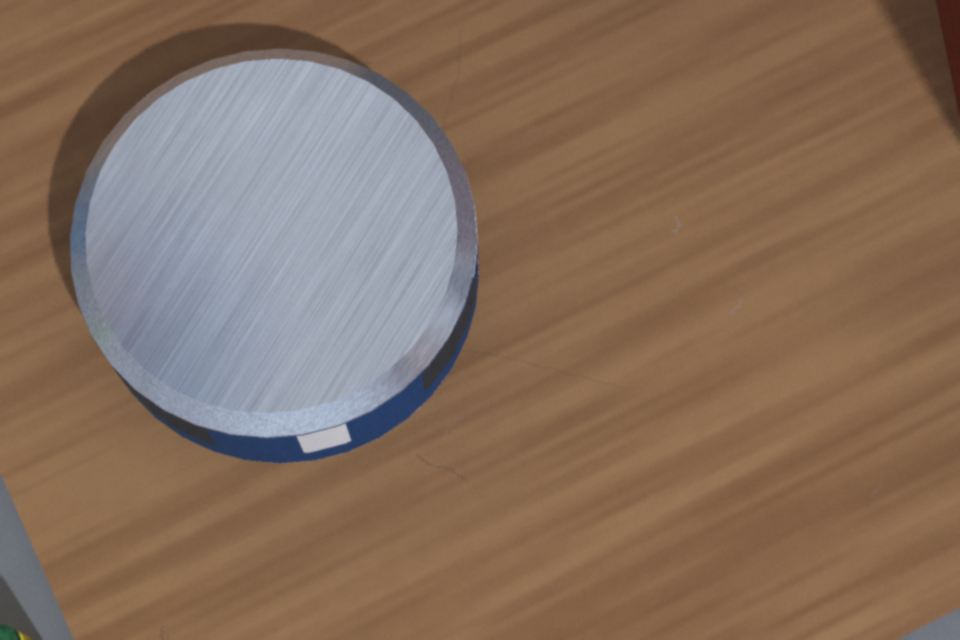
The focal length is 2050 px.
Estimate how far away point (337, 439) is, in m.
0.43
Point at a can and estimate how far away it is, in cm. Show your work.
Pixel: (277, 255)
Opposite edges: (166, 82), (395, 426)
Span in the image = √((395 − 166)² + (426 − 82)²) = 413 px
True span ≈ 8.8 cm
Depth = focal length × true span ÷ span in the image = 2050 × 8.8 ÷ 413 = 43.7 cm
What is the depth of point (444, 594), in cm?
43.8
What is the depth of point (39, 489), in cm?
44.5
